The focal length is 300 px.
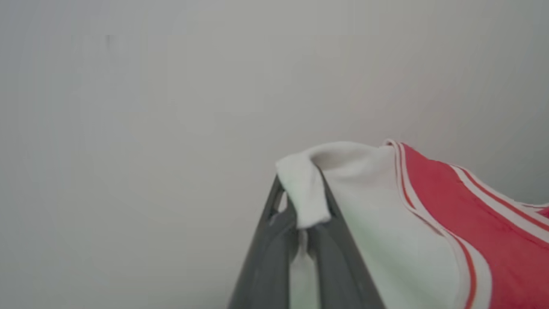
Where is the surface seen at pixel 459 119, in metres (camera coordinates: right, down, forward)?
(0.234, -0.043, 0.356)

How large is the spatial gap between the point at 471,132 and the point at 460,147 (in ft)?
0.079

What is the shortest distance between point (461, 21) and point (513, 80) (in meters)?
0.118

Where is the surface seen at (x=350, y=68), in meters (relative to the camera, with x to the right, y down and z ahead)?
(0.081, -0.092, 0.308)

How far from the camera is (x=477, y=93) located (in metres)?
0.342

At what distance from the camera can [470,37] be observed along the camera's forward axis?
30.6 cm

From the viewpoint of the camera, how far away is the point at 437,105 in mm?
342

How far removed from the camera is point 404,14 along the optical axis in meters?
0.287

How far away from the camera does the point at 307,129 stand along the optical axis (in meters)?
0.345

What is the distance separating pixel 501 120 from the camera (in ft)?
1.225

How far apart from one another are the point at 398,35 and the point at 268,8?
140 mm

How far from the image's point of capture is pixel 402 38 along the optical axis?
299 mm

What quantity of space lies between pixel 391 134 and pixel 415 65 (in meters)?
0.085

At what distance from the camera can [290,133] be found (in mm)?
360

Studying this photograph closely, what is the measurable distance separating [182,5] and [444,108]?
0.319 meters

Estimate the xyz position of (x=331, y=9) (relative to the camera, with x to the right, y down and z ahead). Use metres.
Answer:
(0.056, -0.143, 0.280)

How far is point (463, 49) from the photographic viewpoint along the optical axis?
312 mm
